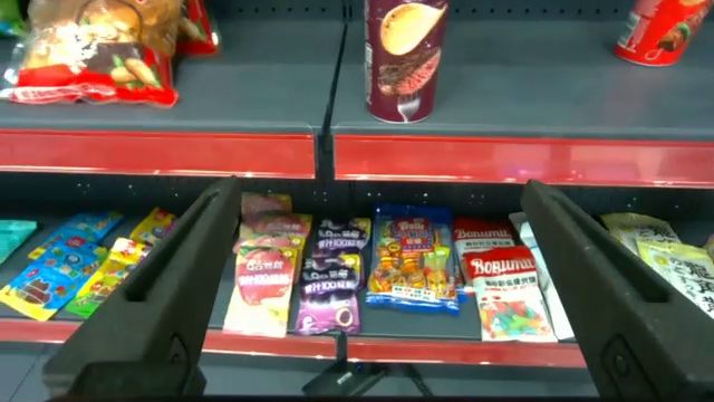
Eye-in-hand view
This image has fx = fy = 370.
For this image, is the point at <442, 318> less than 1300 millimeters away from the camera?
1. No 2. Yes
2

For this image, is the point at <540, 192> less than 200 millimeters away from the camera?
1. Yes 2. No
1

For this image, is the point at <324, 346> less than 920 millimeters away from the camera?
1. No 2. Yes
2

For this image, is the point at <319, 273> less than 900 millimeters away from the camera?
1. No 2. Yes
2

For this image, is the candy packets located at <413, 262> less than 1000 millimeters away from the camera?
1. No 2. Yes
2

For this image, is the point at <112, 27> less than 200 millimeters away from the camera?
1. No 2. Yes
1

